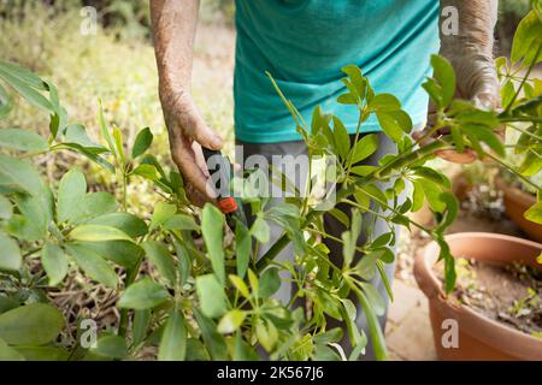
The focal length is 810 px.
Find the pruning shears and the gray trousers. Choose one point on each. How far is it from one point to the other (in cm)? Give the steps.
Pruning shears: pixel (225, 188), depth: about 137.7 cm
Gray trousers: pixel (330, 229), depth: about 195.7 cm
Difference across the image: about 24.0 cm
Depth difference = 195.7 - 137.7 = 58.0 cm
Distance = sqrt(difference across the image^2 + depth difference^2) = sqrt(24.0^2 + 58.0^2) = 62.8 cm
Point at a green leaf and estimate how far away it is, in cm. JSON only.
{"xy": [214, 238], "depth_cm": 104.1}
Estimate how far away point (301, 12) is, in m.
1.70
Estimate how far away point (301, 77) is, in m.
1.83
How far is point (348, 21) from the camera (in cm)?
170.7
